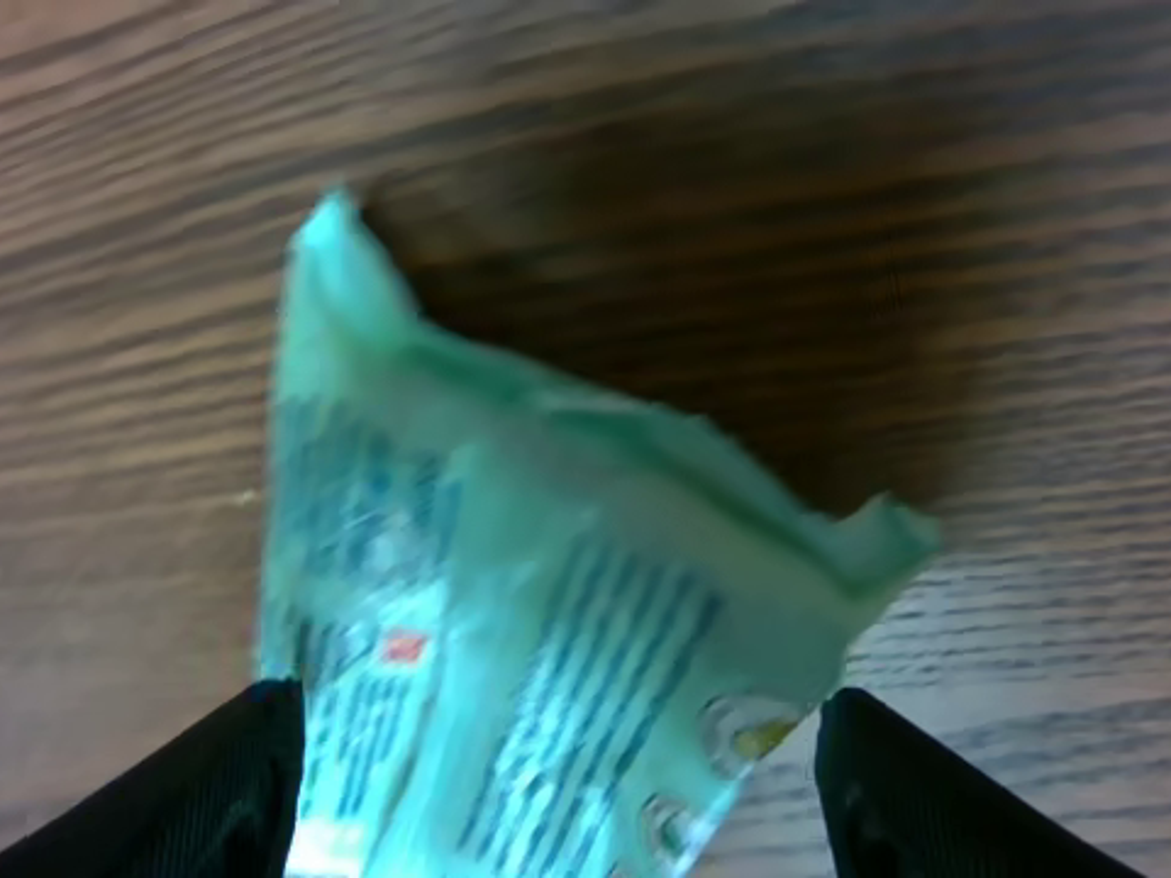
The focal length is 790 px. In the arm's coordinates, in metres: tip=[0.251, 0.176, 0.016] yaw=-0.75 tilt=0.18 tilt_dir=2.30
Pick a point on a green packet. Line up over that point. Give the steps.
Green packet: at (564, 613)
Where the gripper would land: (565, 723)
Gap right in the image ~ 0.000 m
Gap up in the image ~ 0.015 m
Image right, in the arm's axes = (cos(yaw), sin(yaw)) = (cos(-0.75), sin(-0.75)) = (0.732, -0.682)
Image up, in the arm's axes = (-sin(yaw), cos(yaw)) = (0.682, 0.732)
Move = gap right * image right + gap up * image up = 0.000 * (0.732, -0.682) + 0.015 * (0.682, 0.732) = (0.010, 0.011) m
Goal = tip + move = (0.251, 0.176) + (0.010, 0.011) = (0.261, 0.187) m
Length of the move = sqrt(0.010**2 + 0.011**2) = 0.015 m
Already lined up (within 0.02 m)? 0.015 < 0.02, so yes
